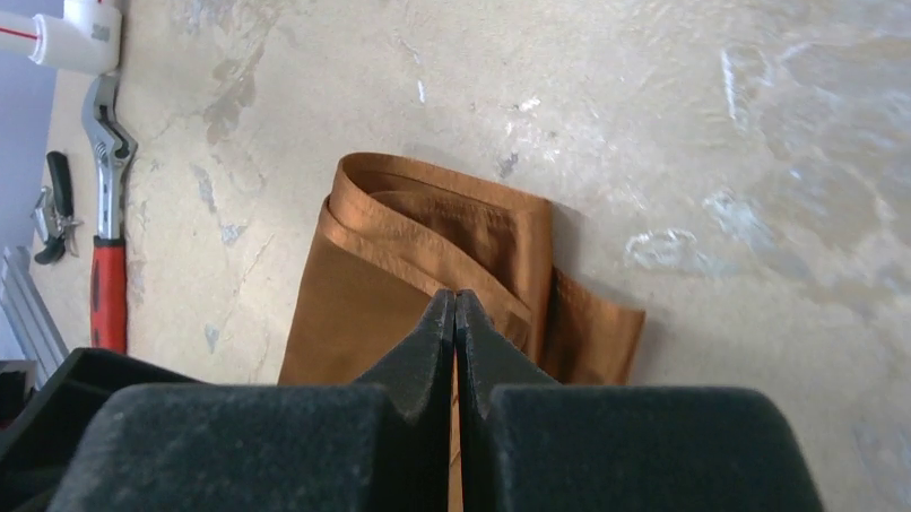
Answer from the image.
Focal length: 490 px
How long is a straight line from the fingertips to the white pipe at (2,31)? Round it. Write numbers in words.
thirty-seven centimetres

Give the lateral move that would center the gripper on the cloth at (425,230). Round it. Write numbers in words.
one centimetre left

